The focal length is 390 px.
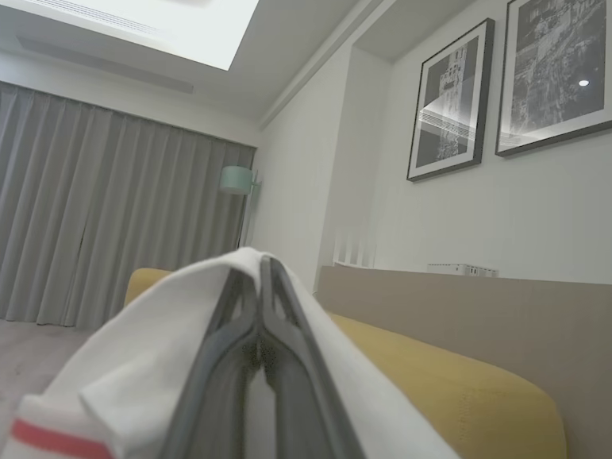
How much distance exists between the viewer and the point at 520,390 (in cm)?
79.7

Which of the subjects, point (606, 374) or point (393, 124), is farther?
point (393, 124)

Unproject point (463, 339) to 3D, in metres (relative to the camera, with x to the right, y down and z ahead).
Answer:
(0.439, 0.309, 1.141)

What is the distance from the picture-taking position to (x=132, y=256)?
3507mm

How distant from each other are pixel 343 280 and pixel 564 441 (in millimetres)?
1119

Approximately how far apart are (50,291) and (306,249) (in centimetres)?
249.6

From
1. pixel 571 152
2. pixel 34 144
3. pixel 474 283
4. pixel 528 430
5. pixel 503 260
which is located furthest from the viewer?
pixel 34 144

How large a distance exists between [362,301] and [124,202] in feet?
9.05

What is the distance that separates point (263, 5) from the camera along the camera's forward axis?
95.64 inches

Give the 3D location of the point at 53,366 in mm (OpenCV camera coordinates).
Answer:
(-1541, 843, 2168)

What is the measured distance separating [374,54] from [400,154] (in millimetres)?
682

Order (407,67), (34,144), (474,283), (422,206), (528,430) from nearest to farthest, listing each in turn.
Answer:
(528,430) < (474,283) < (422,206) < (407,67) < (34,144)

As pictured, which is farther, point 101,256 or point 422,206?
point 101,256

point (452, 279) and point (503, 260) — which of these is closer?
point (452, 279)

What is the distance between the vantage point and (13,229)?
309.5cm

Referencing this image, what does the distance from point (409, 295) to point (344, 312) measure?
440mm

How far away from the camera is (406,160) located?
206.5 cm

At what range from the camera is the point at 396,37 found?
220.7 cm

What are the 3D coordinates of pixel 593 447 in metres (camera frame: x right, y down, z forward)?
(0.557, 0.424, 0.794)

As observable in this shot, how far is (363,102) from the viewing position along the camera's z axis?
230.3cm

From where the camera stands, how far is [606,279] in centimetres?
110.5

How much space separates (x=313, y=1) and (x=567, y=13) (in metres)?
1.44

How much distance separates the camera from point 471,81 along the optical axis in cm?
172.3
